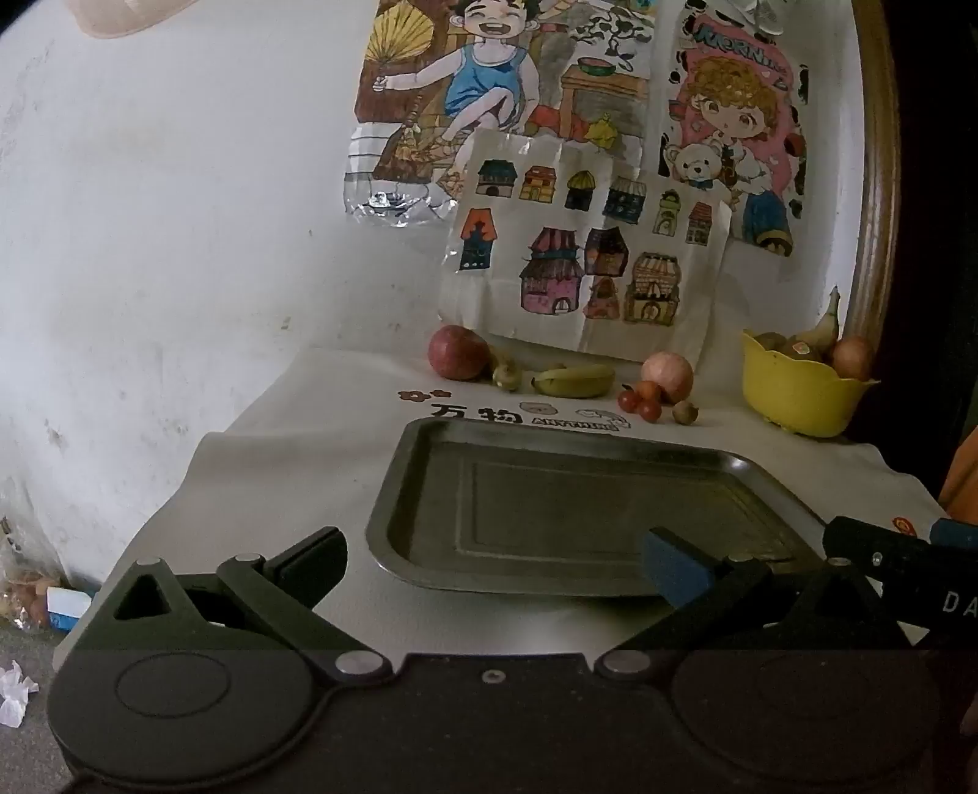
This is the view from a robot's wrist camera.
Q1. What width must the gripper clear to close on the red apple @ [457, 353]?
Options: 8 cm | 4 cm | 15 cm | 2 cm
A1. 8 cm

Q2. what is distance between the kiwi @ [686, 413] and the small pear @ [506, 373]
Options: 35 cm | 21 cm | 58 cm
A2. 21 cm

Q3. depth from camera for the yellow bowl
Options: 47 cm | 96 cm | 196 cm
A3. 47 cm

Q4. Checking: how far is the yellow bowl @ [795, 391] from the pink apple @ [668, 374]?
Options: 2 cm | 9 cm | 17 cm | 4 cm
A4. 17 cm

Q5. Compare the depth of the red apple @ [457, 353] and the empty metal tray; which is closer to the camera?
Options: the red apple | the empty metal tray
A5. the empty metal tray

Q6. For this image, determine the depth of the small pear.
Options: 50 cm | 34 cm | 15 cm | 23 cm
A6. 50 cm

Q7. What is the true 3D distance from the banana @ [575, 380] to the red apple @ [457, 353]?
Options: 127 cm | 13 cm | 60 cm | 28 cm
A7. 13 cm

